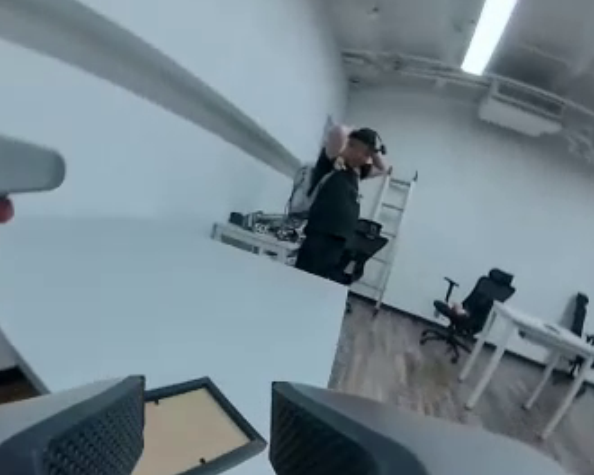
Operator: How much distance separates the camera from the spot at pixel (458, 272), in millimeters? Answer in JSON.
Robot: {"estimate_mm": 3456}
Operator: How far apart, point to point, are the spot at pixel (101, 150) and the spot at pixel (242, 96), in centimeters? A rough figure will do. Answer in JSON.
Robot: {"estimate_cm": 88}
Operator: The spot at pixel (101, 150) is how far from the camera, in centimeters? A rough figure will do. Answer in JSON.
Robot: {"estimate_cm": 86}
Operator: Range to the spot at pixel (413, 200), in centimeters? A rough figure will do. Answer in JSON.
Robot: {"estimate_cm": 360}
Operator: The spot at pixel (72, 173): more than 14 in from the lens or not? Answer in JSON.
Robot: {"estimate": true}
